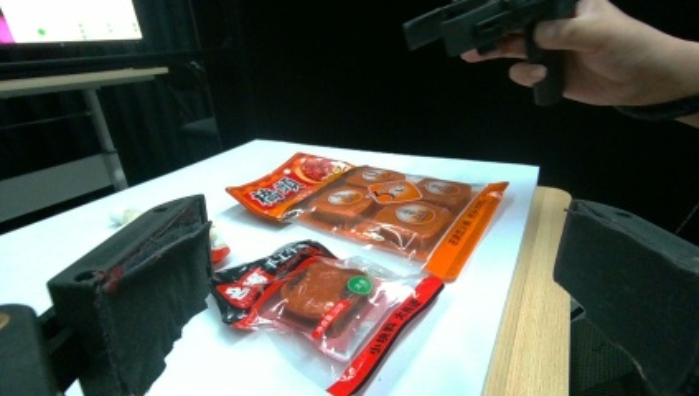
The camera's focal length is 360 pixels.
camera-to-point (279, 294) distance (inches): 9.6
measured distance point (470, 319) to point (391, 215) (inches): 5.1
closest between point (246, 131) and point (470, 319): point (470, 319)
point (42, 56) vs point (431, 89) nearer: point (431, 89)
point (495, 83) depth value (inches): 40.2
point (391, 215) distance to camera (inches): 13.4
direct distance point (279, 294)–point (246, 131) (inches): 55.9
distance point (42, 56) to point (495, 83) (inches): 65.1
